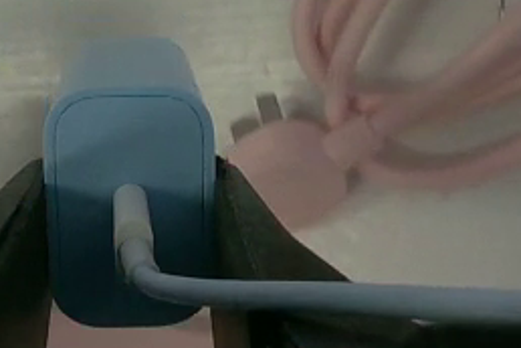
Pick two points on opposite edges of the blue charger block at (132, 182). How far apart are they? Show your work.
Actual size ≈ 2.7 cm
Opposite edges: (45, 182), (215, 182)
Size in pixels = 215 - 45 = 170 px
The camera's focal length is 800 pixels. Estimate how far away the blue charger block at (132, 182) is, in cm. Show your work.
Depth = focal length * actual size / size in pixels = 800 * 2.7 / 170 = 12.7 cm
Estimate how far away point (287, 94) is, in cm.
25.5
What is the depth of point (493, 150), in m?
0.23
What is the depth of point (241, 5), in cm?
26.1
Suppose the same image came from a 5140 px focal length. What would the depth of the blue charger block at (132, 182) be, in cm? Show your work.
Depth = focal length * actual size / size in pixels = 5140 * 2.7 / 170 = 81.6 cm
